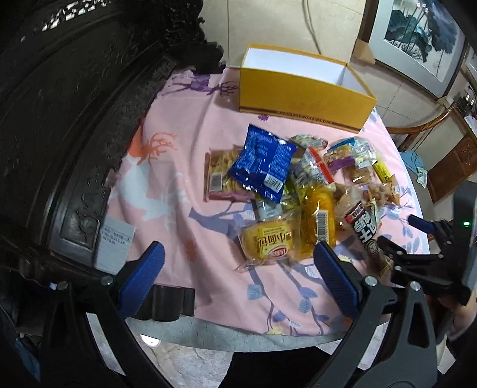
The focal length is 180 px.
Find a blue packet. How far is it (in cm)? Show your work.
Pixel: (261, 167)
Endpoints: (240, 153), (287, 174)
Span in pixels = sqrt((287 - 240)^2 + (174 - 153)^2) = 51 px
True span: about 8.3 cm
Depth = focal length * true span / span in pixels = 180 * 8.3 / 51 = 29.3 cm
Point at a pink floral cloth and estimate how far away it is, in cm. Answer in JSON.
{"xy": [194, 116], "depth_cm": 41.4}
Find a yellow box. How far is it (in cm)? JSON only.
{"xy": [287, 82], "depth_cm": 32.7}
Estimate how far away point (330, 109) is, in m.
0.36
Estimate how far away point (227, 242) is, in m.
0.27
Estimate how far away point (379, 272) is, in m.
0.22
